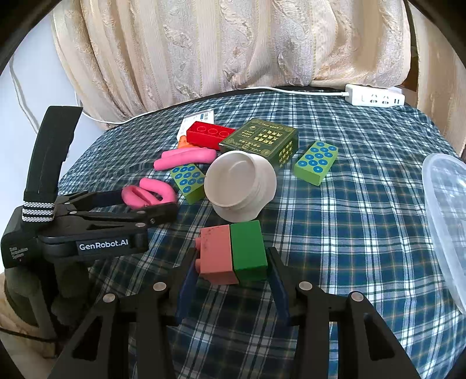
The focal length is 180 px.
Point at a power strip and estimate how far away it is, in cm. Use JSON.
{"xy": [361, 95], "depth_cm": 25.6}
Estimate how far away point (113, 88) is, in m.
0.436
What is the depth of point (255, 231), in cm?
10.9
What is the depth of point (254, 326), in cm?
9.7
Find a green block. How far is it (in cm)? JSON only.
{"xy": [248, 250], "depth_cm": 10.2}
